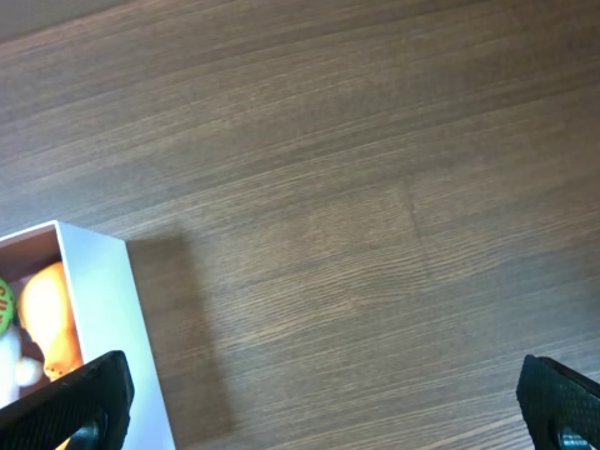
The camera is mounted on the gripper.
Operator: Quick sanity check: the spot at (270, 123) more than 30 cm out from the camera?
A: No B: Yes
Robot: B
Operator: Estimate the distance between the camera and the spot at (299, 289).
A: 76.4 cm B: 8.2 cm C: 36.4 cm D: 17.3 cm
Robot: C
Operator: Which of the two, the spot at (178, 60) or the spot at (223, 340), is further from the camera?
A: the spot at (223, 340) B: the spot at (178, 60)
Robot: B
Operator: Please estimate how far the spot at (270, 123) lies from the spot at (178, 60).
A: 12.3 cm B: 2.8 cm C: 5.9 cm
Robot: A
